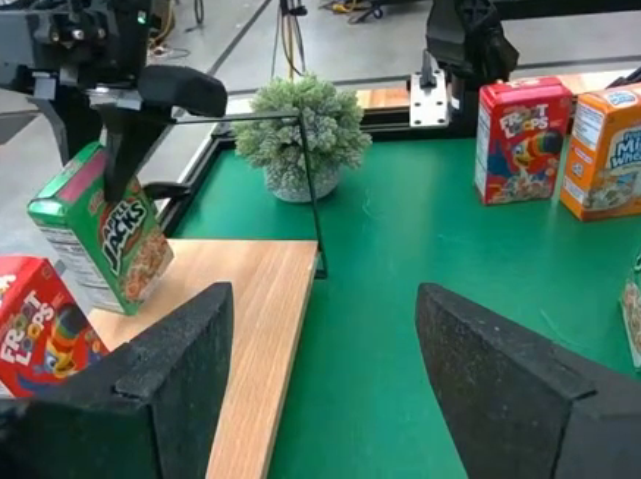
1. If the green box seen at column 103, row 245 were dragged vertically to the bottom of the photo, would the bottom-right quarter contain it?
no
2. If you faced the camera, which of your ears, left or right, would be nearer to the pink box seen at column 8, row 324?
right
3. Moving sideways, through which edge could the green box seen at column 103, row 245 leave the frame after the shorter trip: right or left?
left
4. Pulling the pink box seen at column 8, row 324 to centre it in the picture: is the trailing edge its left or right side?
left
